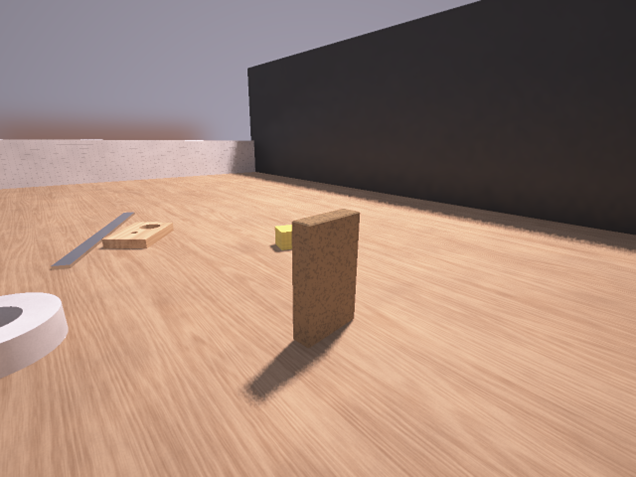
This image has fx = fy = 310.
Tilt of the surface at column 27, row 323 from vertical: 90 deg
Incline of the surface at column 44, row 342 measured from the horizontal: 90 deg
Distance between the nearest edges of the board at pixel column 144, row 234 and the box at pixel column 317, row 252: 23.8 cm
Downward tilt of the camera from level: 18 deg
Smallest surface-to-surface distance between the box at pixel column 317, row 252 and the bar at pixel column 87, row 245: 24.1 cm
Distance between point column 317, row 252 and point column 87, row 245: 30.4 cm
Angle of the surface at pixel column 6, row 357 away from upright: 0 deg
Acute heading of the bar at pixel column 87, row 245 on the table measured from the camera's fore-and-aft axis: 16 deg
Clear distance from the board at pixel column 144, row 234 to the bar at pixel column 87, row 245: 1.0 cm
